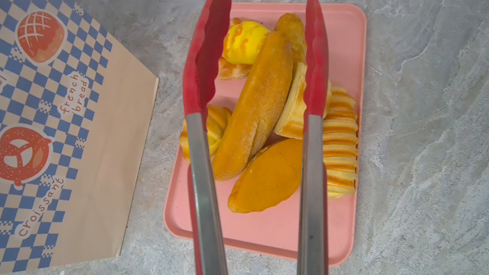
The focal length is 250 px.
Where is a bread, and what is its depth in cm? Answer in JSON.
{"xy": [262, 98], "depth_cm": 29.3}
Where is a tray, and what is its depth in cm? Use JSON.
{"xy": [265, 232], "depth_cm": 34.7}
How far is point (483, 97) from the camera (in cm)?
35.2
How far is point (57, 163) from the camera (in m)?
0.279
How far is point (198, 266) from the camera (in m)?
0.089
